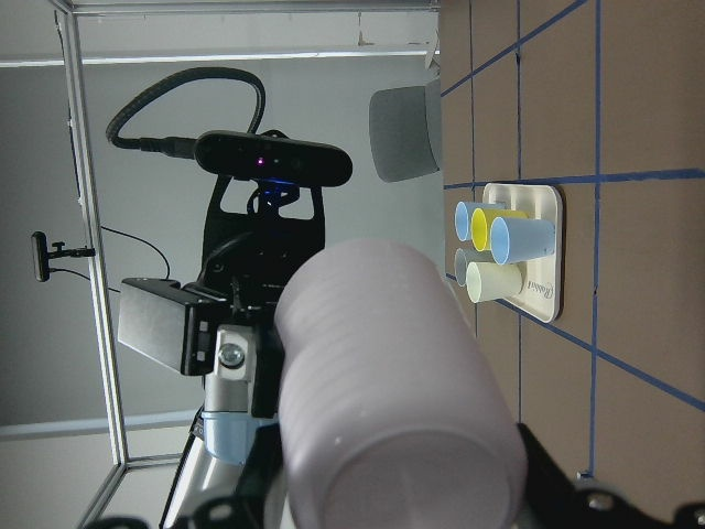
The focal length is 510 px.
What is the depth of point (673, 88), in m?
0.535
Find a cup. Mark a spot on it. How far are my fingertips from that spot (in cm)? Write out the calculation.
Where the fingertips would meet: pixel (393, 452), depth ≈ 16.0 cm
Cup: pixel (520, 239), depth ≈ 78.9 cm
Ahead = object depth - fingertip depth = 78.9 - 16.0 = 62.9 cm
Right of the fingertips ≈ 23.9 cm
Down from the fingertips ≈ -9.3 cm
Distance = √(ahead² + right² + down²) = √(62.9² + 23.9² + (-9.3)²) = 67.9 cm
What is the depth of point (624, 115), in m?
0.619
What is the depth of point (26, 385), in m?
2.174
